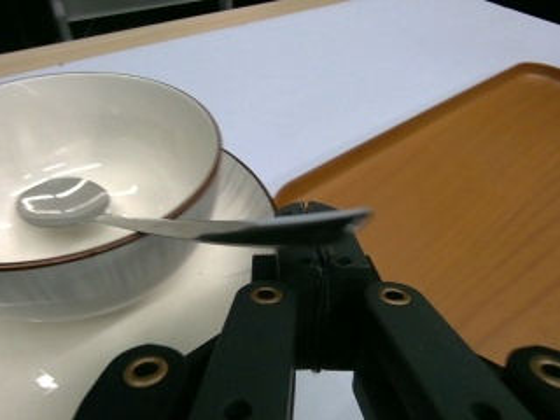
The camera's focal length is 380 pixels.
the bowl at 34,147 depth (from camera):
17 centimeters.
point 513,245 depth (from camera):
22 centimeters.
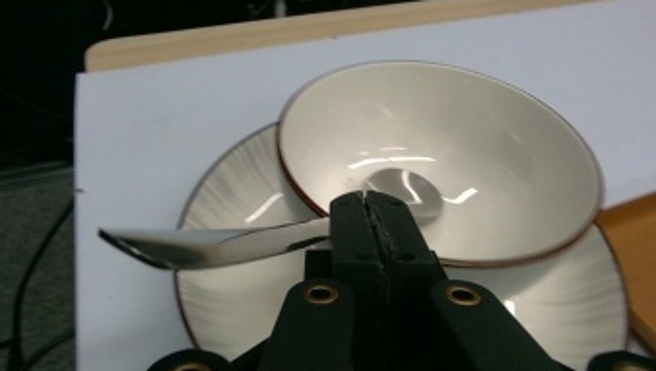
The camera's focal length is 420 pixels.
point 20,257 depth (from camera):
101 centimeters.
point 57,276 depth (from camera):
97 centimeters.
